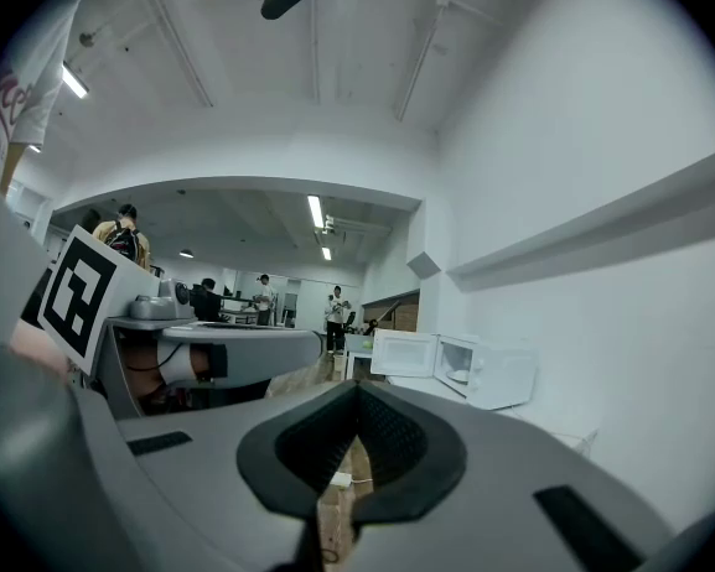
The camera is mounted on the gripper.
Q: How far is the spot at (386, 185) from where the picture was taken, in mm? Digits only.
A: 1553
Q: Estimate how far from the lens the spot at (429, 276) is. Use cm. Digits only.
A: 159.3
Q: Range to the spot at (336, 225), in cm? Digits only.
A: 386.1
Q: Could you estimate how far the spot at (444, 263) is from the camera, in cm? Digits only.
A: 139.6
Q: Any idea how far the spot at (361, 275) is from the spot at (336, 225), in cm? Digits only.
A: 201.5
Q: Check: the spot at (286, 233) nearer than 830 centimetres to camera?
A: yes
